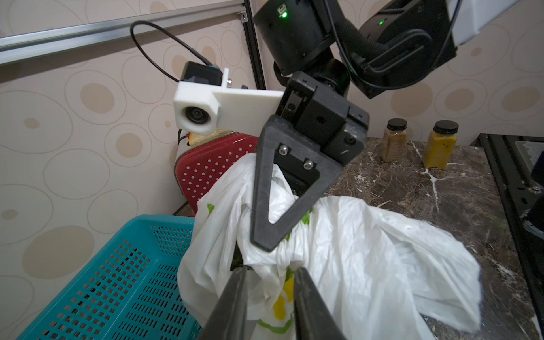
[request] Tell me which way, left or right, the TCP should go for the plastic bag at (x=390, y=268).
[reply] right
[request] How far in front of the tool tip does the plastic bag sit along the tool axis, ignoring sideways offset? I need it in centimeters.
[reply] 0.5
